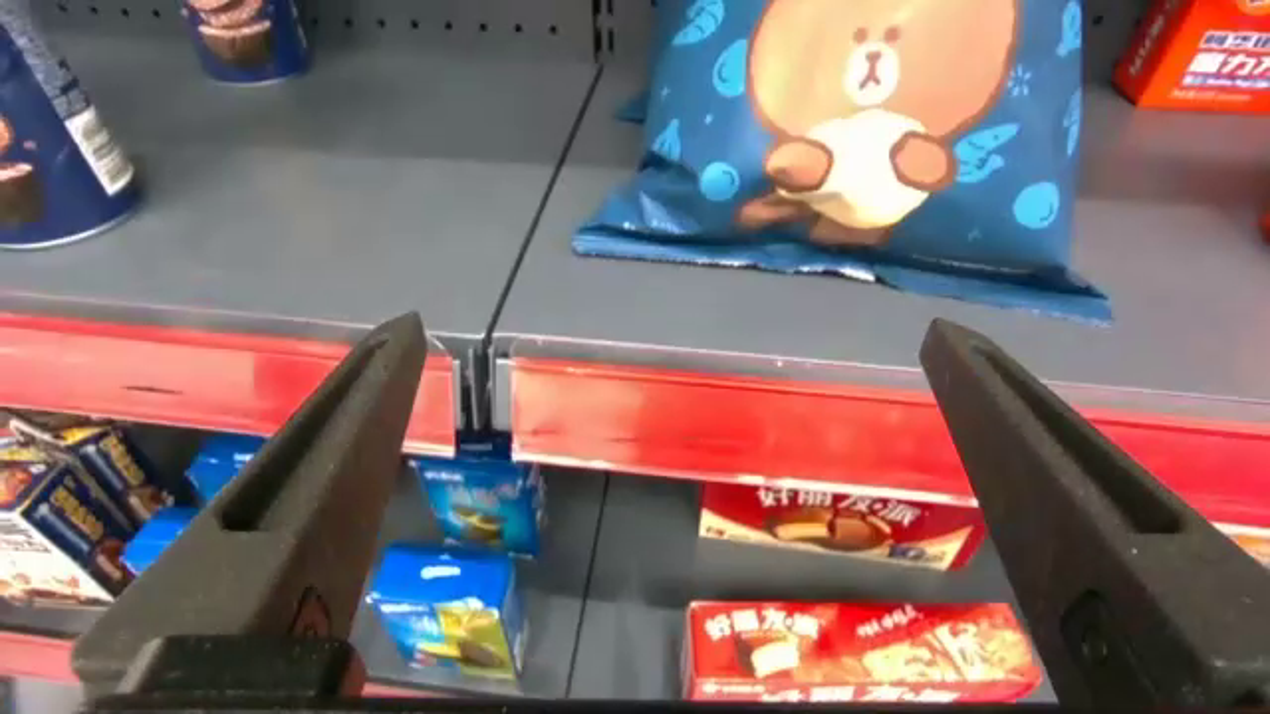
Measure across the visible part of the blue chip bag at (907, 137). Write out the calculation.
Real size ~ 17.0 cm
Endpoints: (650, 104), (1077, 159)
Size in pixels = sqrt((1077 - 650)**2 + (159 - 104)**2) = 431 px
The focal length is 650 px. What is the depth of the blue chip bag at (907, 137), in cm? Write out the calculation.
Distance from the camera = focal length * real size / size in pixels = 650 * 17.0 / 431 = 25.6 cm
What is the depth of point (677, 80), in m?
0.272
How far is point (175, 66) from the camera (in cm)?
45.4
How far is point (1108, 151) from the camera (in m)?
0.371
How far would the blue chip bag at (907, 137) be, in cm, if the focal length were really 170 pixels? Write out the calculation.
Distance from the camera = focal length * real size / size in pixels = 170 * 17.0 / 431 = 6.7 cm
